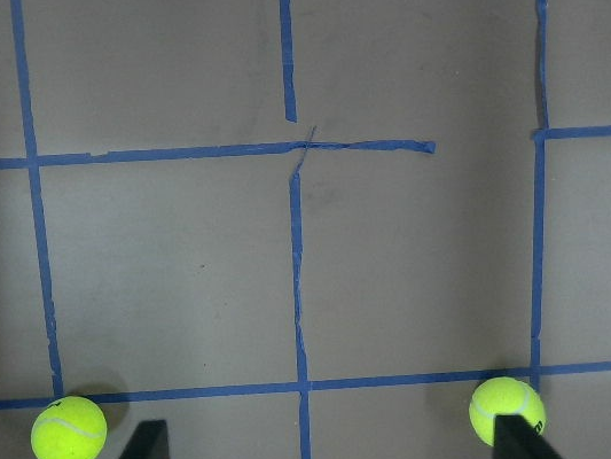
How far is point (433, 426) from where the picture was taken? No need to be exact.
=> Roughly 0.55 m.
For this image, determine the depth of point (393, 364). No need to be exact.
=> Roughly 0.54 m.
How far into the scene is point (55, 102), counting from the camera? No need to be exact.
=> Roughly 0.49 m.
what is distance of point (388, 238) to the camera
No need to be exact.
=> Roughly 0.53 m.
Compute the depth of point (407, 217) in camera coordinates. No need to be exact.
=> Roughly 0.53 m.
